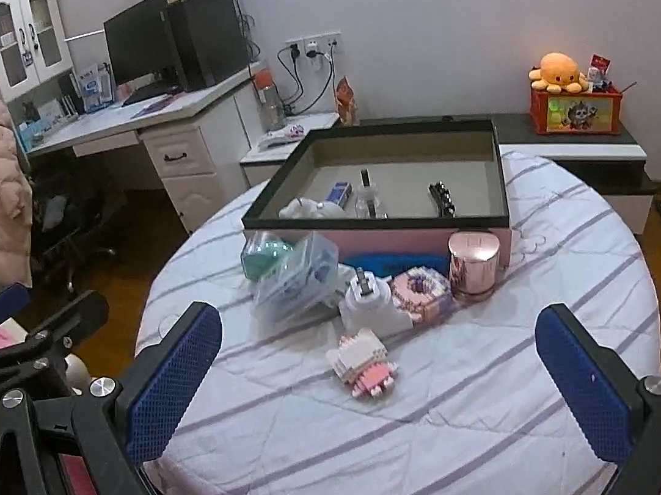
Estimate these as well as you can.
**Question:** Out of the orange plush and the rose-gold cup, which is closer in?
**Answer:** rose-gold cup

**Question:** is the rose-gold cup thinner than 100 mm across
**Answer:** Yes

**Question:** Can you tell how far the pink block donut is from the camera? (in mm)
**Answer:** 326

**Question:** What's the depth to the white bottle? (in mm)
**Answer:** 287

